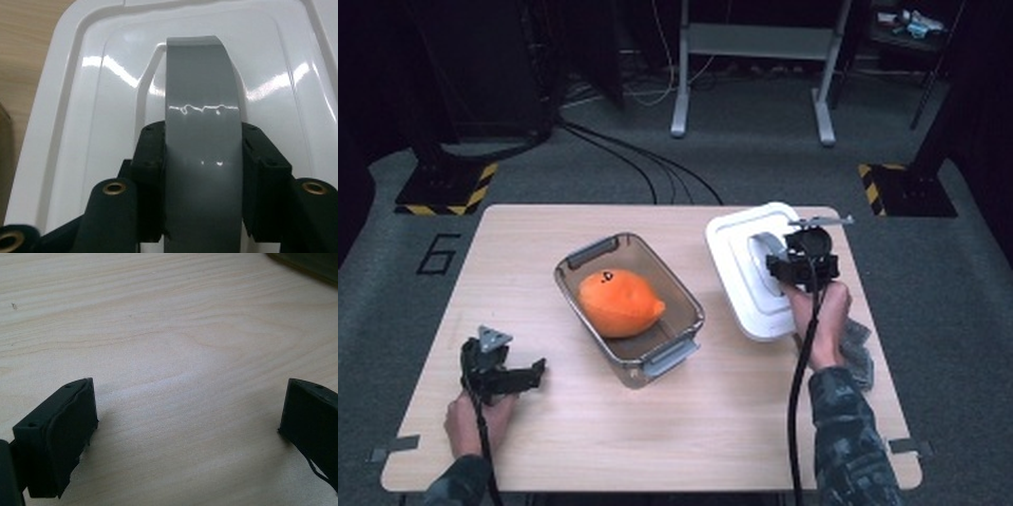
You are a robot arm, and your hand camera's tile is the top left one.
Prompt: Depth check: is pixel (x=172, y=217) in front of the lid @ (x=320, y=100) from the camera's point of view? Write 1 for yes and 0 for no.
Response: 1

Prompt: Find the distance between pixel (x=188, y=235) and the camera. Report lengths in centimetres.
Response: 8.0 cm.

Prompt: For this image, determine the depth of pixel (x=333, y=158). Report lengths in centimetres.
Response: 10.2 cm.

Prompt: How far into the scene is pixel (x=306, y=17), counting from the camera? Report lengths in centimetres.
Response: 14.9 cm.

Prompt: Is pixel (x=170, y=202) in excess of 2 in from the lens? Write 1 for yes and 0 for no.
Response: 1

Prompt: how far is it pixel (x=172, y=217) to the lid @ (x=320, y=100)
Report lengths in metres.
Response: 0.084 m.

